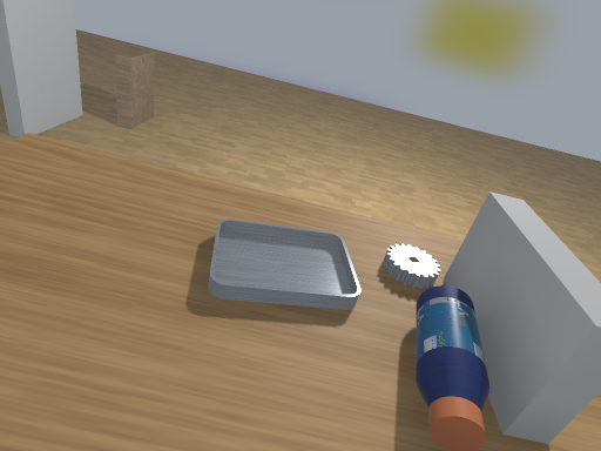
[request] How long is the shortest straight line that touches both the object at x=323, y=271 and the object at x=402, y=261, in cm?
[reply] 4.2
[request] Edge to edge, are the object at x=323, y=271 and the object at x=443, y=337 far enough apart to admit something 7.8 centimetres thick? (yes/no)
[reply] no
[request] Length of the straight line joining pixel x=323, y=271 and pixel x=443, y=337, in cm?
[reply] 12.5
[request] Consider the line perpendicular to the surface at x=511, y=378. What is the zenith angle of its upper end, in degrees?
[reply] 90
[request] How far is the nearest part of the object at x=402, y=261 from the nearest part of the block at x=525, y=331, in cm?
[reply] 1.1
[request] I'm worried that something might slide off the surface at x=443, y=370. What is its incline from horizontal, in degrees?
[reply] 45
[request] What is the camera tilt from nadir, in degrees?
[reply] 59
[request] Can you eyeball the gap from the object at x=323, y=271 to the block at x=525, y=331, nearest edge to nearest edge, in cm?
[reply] 9.5
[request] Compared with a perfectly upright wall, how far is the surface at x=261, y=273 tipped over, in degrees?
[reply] 90
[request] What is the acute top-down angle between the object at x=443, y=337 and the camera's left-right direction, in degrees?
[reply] 75
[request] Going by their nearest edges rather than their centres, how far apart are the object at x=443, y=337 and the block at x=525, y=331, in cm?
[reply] 0.6
